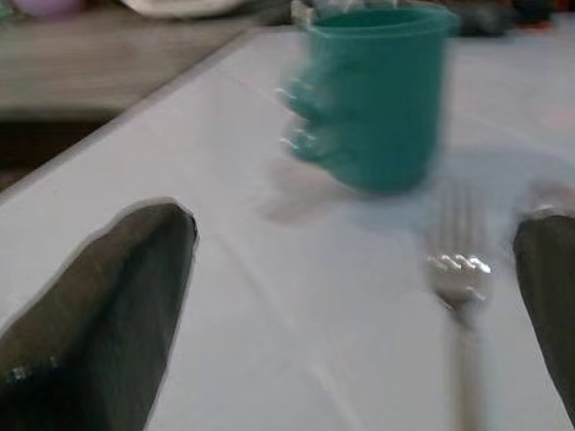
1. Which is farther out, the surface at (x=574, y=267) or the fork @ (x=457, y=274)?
The fork @ (x=457, y=274).
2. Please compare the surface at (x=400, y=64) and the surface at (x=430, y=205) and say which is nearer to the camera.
The surface at (x=400, y=64).
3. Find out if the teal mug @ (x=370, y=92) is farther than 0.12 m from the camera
Yes.
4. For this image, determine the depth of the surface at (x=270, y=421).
About 0.17 m.
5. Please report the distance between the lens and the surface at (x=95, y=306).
About 0.07 m.
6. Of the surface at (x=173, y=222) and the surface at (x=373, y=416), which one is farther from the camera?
The surface at (x=373, y=416).
